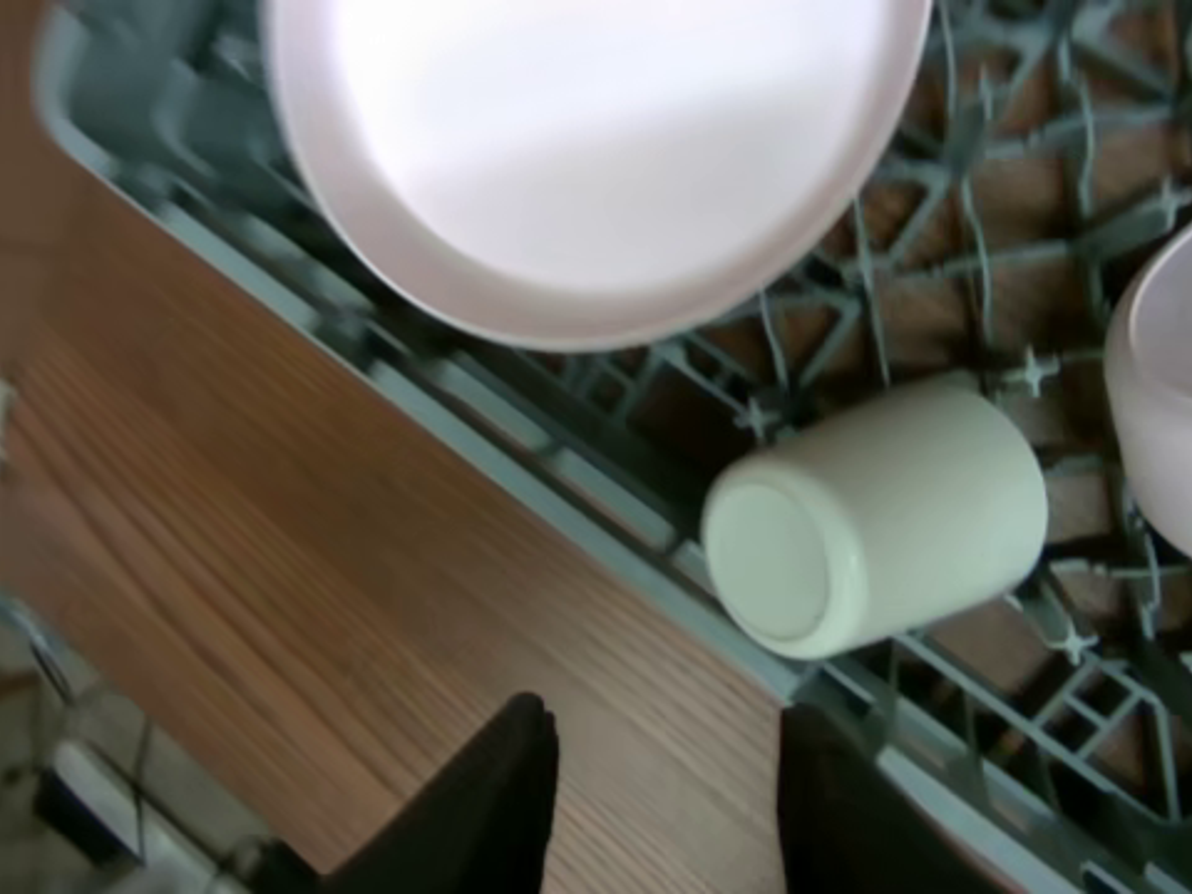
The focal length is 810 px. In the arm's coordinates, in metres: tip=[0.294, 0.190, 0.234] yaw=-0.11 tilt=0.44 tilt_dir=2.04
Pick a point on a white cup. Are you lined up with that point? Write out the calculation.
White cup: at (877, 520)
Spot straight below the gripper: (778, 539)
Offset right in the picture ≈ 0.025 m
Offset up in the picture ≈ 0.006 m
Picture right, in the arm's axes = (cos(yaw), sin(yaw)) = (cos(-0.11), sin(-0.11)) = (0.994, -0.110)
Picture up, in the arm's axes = (-sin(yaw), cos(yaw)) = (0.110, 0.994)
Move = offset right · picture right + offset up · picture up = 0.025 · (0.994, -0.110) + 0.006 · (0.110, 0.994) = (0.026, 0.003) m
New position = tip + move = (0.294, 0.190) + (0.026, 0.003) = (0.320, 0.193) m
Length of the move = √(0.026² + 0.003²) = 0.026 m
Lined up (within 0.02 m)? 0.026 ≥ 0.02, so no
